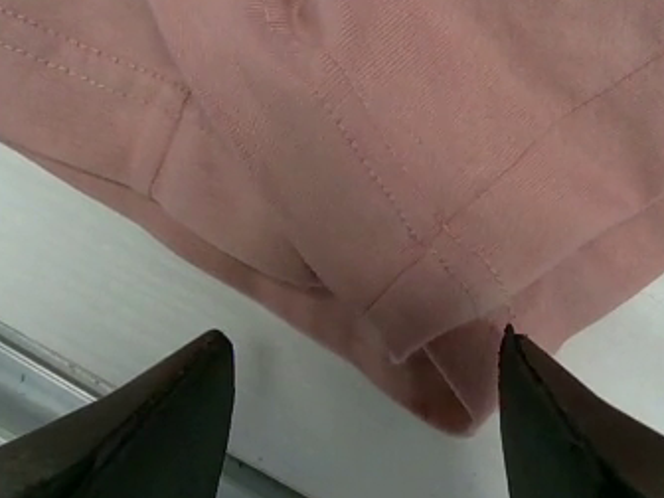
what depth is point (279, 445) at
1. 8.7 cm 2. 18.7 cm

2

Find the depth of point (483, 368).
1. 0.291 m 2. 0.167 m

2

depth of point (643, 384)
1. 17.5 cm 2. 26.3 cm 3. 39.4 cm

1

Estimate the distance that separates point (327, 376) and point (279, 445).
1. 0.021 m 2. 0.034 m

1

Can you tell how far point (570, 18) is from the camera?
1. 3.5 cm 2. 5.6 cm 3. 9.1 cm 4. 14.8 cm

4

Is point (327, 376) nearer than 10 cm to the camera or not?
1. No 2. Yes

1

